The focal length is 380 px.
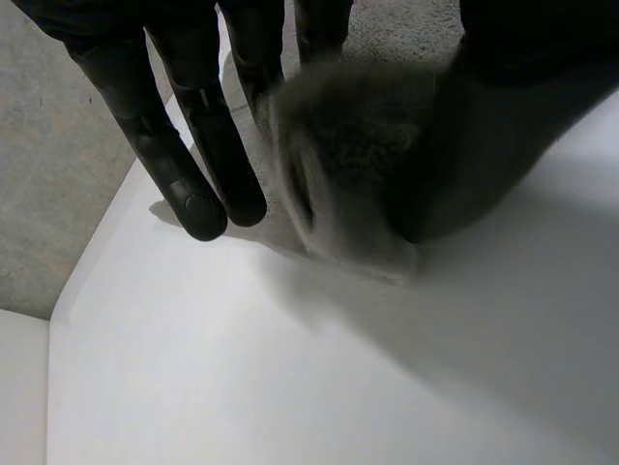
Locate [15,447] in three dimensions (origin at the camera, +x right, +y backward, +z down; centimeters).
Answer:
(-28.3, -36.3, 20.3)

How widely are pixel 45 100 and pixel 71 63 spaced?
0.224ft

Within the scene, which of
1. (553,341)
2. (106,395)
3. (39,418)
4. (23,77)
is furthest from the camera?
(23,77)

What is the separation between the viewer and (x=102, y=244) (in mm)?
556

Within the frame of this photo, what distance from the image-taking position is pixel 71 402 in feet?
1.229

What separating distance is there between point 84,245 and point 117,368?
1.320 feet

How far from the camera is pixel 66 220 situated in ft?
2.044

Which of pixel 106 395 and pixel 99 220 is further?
pixel 99 220

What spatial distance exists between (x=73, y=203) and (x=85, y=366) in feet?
1.126

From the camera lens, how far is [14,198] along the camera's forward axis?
0.580 metres

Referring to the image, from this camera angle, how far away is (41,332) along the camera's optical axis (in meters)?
0.575

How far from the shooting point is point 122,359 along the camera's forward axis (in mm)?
321

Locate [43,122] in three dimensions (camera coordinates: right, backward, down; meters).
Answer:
(-0.410, -0.577, -0.173)

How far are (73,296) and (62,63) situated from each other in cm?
35.3

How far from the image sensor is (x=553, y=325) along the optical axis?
11.2 cm

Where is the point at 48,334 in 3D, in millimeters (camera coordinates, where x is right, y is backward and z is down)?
(-400, -576, 151)

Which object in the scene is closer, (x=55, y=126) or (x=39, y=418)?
(x=39, y=418)

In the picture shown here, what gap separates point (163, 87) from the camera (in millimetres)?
649

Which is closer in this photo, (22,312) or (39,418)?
(39,418)

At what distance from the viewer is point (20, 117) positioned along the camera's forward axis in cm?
56.1

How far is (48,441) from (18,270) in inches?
13.29

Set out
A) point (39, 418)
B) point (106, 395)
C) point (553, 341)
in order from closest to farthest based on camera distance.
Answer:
point (553, 341) < point (106, 395) < point (39, 418)
